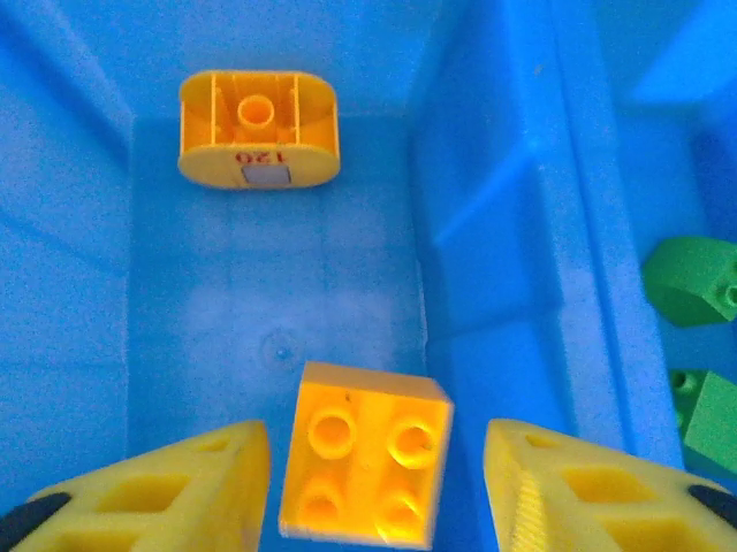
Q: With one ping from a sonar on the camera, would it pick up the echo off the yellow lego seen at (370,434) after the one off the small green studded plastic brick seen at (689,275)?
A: No
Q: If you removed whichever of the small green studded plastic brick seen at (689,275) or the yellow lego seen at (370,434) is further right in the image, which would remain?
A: The yellow lego
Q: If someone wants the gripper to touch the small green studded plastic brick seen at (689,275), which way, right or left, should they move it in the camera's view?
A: Right
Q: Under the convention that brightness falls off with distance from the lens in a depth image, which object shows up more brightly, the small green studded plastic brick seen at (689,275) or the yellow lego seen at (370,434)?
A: The yellow lego
